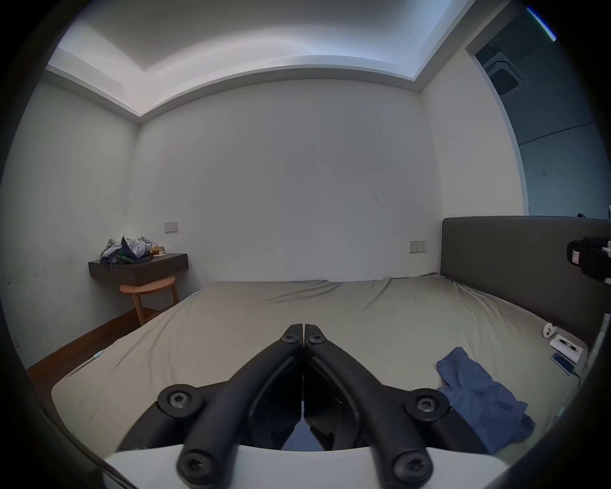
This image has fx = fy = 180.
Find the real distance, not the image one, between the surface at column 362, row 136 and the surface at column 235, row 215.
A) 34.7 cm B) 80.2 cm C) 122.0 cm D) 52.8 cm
C

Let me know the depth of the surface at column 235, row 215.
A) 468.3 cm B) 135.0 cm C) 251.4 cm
B

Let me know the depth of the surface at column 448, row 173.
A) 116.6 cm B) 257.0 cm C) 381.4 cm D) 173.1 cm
A

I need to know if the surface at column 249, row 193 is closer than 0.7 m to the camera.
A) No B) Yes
A

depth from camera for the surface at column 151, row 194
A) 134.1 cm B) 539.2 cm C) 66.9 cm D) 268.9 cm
A

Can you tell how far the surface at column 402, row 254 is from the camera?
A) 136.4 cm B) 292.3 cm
A

